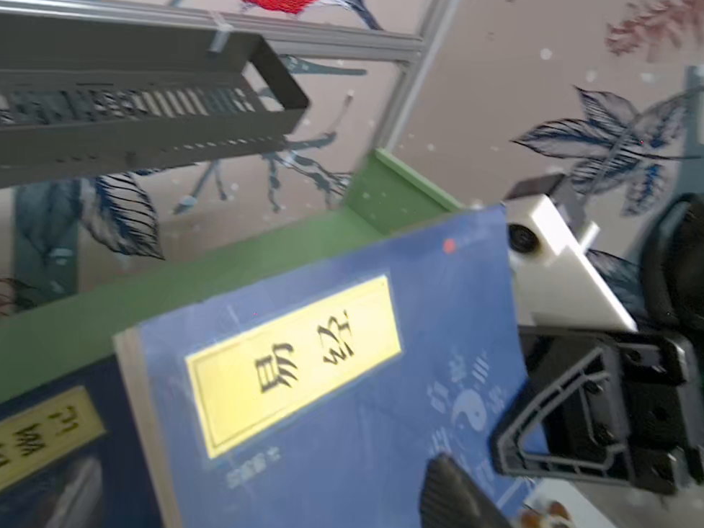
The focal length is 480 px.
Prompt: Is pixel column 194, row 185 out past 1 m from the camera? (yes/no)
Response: No

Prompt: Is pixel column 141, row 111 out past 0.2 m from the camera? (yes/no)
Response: Yes

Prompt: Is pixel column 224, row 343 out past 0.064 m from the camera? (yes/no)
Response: Yes

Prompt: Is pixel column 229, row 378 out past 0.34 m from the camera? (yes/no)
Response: No

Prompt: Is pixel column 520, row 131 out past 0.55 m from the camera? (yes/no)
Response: Yes

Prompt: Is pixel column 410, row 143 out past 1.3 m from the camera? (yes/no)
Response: No

